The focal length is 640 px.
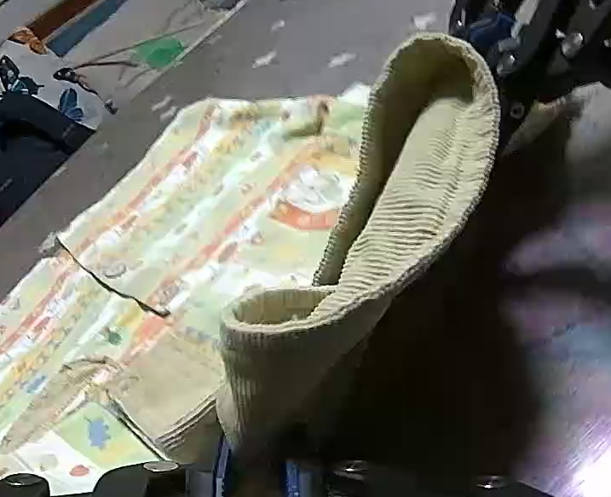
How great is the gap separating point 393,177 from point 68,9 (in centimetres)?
225.6

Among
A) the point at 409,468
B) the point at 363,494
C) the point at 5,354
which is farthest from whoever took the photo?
the point at 5,354

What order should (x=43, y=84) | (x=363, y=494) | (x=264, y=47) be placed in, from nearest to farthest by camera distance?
(x=363, y=494) → (x=264, y=47) → (x=43, y=84)

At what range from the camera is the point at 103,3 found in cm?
204.1

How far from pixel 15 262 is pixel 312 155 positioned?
0.268 m

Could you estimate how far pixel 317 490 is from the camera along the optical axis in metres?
0.107

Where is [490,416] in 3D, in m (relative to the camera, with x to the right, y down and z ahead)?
(0.052, 0.046, 0.166)

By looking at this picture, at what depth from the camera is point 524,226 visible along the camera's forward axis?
21.8 cm

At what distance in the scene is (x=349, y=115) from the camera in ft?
1.077

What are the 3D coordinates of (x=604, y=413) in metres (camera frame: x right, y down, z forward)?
(0.078, 0.041, 0.148)

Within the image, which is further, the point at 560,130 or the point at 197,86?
the point at 197,86

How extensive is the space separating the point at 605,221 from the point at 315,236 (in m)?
0.118

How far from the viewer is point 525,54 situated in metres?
0.153

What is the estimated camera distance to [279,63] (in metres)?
0.499

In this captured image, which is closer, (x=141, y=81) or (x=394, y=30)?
(x=394, y=30)

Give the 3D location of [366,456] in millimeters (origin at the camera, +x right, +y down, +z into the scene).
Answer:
(18, 59, 174)

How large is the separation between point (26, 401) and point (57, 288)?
0.099 metres

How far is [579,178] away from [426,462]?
4.95 inches

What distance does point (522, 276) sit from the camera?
200mm

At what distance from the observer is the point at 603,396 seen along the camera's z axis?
0.498 feet

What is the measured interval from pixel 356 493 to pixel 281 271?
157 mm

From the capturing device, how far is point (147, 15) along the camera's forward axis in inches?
76.97

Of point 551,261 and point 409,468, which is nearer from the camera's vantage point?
point 409,468
